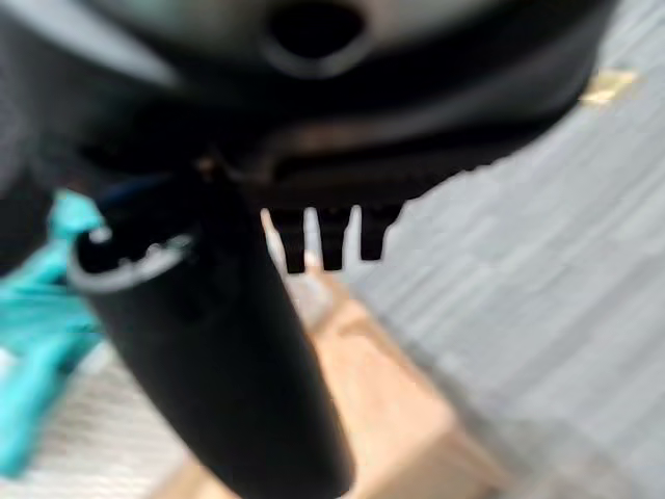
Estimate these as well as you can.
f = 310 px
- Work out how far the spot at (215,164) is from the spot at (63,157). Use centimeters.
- 2.9 centimeters.
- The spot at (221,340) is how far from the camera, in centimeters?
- 8.4 centimeters.
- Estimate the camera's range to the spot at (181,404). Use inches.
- 3.5 inches.
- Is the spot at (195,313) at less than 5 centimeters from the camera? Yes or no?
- No.
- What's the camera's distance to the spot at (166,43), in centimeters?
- 5.5 centimeters.
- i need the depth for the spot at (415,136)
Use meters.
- 0.061 meters.
